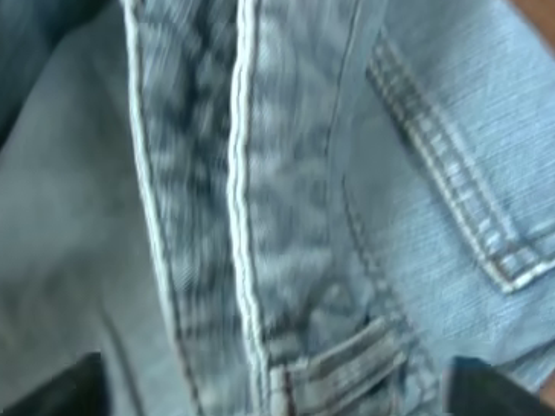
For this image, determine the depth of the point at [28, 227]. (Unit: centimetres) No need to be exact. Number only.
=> 17
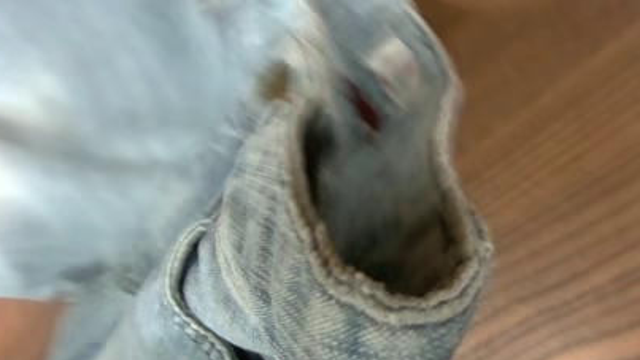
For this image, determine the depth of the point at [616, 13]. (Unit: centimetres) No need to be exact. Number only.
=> 18
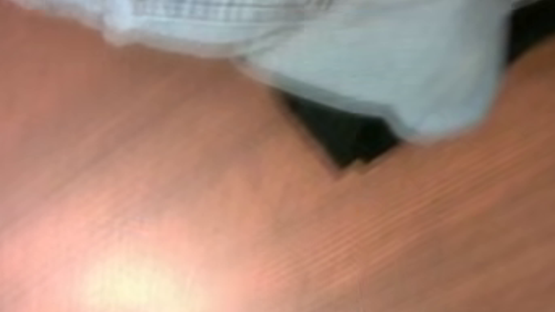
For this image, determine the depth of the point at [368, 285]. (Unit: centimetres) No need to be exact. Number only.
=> 31
